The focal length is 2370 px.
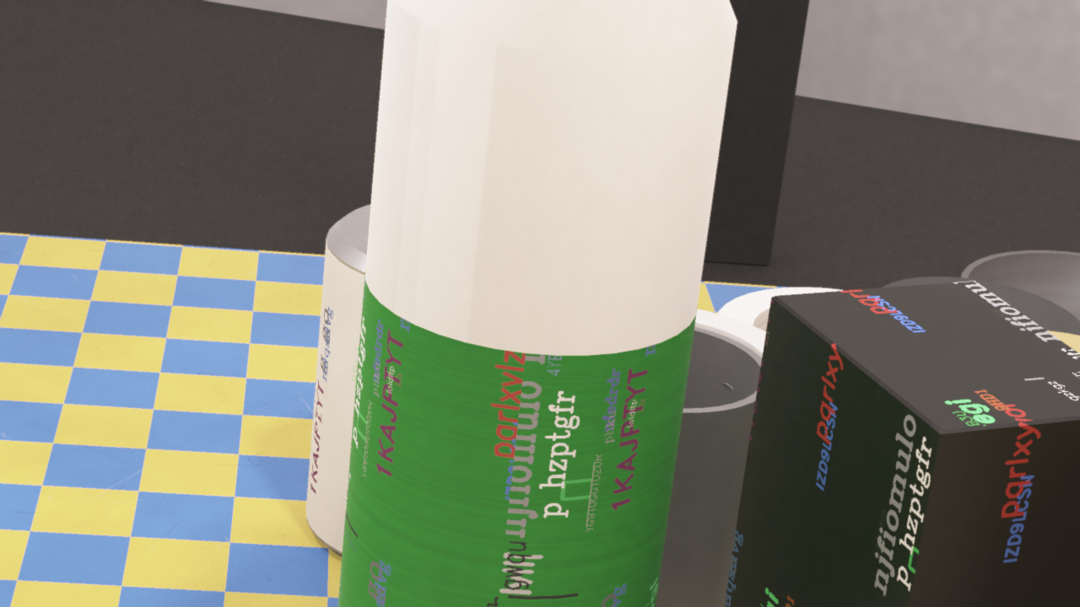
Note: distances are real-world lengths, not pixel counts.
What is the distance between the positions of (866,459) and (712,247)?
2910 mm

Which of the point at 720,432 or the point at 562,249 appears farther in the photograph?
the point at 720,432

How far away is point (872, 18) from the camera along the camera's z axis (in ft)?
14.010

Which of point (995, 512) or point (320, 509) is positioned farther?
point (320, 509)

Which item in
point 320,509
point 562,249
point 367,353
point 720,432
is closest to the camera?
point 562,249

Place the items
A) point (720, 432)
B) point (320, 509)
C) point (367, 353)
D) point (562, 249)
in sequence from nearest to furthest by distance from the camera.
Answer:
point (562, 249) < point (367, 353) < point (720, 432) < point (320, 509)

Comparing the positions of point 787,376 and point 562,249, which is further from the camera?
point 787,376

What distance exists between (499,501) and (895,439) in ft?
0.330

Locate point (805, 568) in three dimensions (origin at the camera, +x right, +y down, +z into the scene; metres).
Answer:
(0.071, 0.071, 0.632)

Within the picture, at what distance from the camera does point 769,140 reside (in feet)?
11.297

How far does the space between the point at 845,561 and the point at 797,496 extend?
0.088ft

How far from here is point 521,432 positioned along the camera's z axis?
59.4 cm

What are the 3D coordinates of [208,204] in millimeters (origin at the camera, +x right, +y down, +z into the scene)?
(-491, -147, 3523)

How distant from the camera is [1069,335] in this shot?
2.371ft

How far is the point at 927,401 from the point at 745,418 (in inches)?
5.65

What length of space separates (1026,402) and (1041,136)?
3.775 m

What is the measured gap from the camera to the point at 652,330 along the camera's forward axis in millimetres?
596

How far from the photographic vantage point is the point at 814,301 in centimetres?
63.8

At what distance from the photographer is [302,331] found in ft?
3.180

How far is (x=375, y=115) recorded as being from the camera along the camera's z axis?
399.1cm

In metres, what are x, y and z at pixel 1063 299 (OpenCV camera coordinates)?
(0.234, -0.002, 1.061)

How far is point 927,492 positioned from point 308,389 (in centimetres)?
38.9

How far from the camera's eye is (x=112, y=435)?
86.5 centimetres
